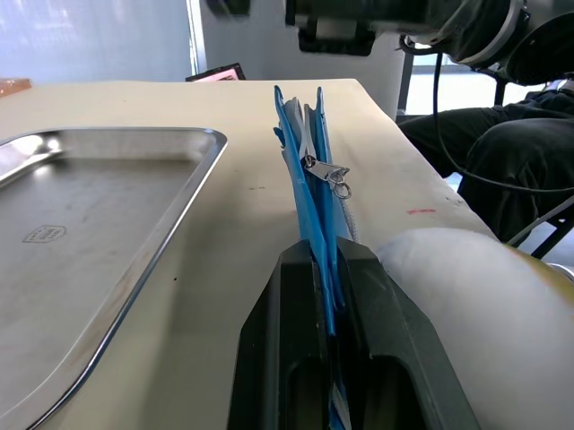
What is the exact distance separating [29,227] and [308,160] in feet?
0.740

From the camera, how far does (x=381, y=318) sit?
6.4 cm

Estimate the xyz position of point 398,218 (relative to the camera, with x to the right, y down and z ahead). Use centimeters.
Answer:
(7.5, 0.3, 23.8)

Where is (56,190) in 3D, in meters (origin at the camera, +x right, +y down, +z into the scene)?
(-0.190, -0.020, 0.290)

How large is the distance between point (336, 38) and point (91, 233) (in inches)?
7.58

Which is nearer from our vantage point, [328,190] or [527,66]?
[328,190]

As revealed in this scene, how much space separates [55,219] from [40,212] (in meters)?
0.019

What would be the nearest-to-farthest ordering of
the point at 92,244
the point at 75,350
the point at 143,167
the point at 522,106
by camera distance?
the point at 75,350, the point at 92,244, the point at 143,167, the point at 522,106

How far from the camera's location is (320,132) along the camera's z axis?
13.5cm

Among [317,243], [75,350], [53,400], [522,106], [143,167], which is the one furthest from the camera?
[522,106]

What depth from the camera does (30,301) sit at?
0.593 ft

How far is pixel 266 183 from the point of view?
11.05 inches

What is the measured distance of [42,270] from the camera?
0.663 ft

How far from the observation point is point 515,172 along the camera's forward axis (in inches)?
22.64

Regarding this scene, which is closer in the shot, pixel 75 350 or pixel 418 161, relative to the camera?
pixel 75 350

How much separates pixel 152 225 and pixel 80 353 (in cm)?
11.9

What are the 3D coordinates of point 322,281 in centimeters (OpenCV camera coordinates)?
(0.7, 1.4, 7.4)

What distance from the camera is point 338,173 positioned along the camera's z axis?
105 mm

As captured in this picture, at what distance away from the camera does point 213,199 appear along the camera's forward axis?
0.261m

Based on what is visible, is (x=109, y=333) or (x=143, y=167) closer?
(x=109, y=333)

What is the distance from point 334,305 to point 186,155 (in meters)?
0.287

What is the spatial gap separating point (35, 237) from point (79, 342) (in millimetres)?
133

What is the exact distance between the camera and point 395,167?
31.2 centimetres
